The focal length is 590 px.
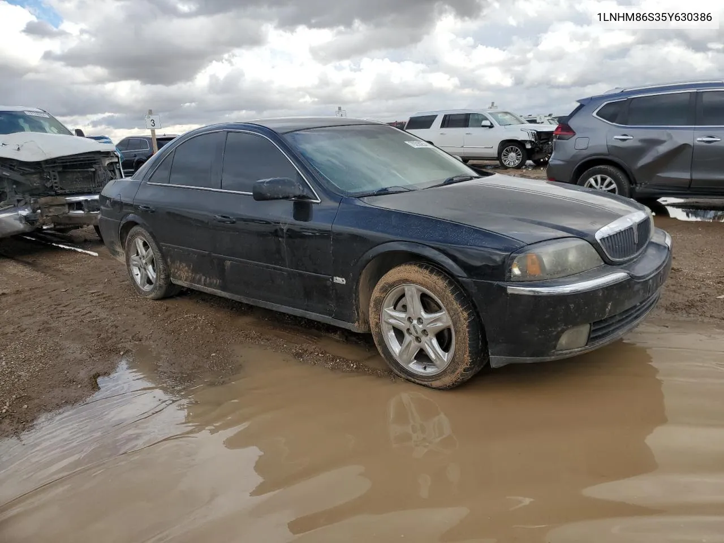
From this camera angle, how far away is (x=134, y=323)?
5.02 meters

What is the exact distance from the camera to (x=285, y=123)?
4.60 meters

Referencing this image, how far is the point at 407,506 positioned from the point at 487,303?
1152 millimetres

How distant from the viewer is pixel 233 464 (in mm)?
2838

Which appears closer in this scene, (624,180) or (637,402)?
(637,402)

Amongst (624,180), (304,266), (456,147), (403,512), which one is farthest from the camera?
(456,147)

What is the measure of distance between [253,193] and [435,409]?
1.83 m

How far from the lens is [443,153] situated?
4953 mm

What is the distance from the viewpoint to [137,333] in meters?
4.80

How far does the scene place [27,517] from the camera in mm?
2566

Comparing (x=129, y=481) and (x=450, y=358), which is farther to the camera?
(x=450, y=358)

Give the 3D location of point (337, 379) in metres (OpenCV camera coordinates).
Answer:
(-0.15, 0.68, 3.67)

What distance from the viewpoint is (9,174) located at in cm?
822

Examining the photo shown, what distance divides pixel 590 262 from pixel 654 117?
18.4 ft

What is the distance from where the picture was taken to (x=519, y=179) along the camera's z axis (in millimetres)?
4434

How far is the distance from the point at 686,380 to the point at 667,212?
6222 mm

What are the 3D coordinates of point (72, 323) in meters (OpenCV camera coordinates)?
(-2.50, 0.45, 5.09)

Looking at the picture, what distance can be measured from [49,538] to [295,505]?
1010 millimetres

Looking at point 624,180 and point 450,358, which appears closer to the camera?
point 450,358

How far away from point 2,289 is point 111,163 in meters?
3.19

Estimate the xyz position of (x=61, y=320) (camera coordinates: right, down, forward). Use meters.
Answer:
(-2.66, 0.43, 5.21)

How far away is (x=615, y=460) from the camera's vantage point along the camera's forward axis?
2.62 meters

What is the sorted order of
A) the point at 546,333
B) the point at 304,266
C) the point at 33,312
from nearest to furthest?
the point at 546,333
the point at 304,266
the point at 33,312
